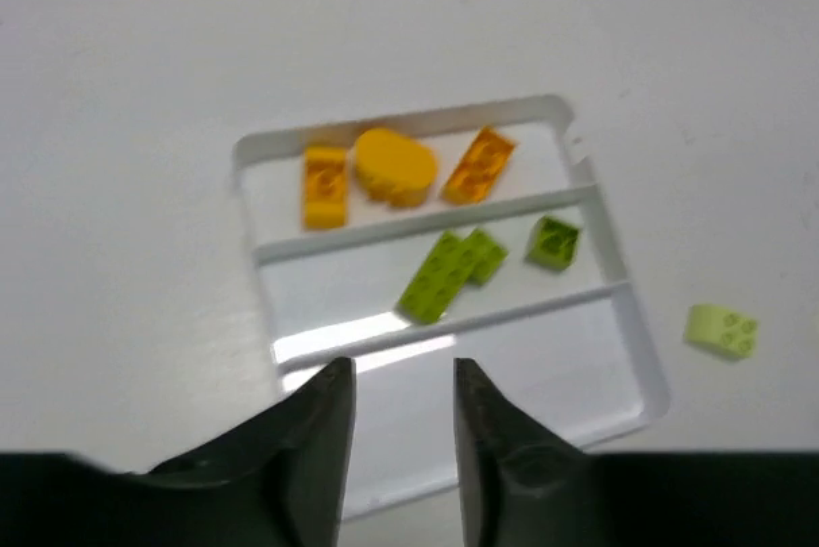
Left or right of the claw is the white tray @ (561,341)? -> right
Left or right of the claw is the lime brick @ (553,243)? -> right
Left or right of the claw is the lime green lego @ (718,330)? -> right
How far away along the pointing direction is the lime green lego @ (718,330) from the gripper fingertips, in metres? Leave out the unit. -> 0.170
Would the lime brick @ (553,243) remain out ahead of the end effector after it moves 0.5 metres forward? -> Nope
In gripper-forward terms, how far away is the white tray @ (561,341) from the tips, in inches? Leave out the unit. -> 6.2
